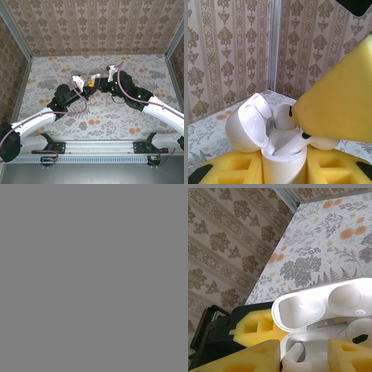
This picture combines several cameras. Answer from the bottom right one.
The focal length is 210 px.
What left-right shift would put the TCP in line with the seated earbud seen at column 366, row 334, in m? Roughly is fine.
Should be 0.03 m right.
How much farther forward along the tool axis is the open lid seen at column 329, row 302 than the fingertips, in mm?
About 15 mm, forward only.
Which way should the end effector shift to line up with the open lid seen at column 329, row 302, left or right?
Should be right.
